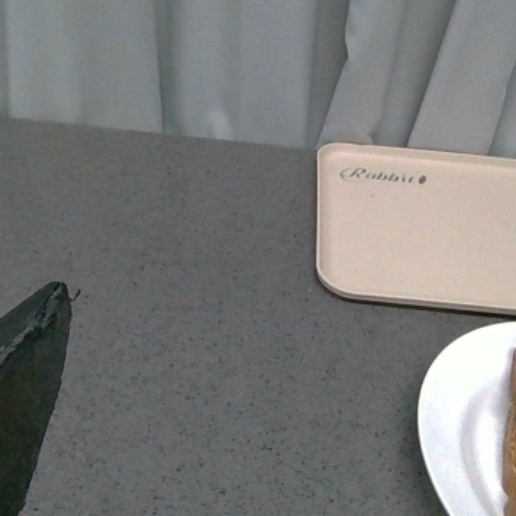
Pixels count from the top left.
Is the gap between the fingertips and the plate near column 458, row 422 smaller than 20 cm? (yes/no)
no

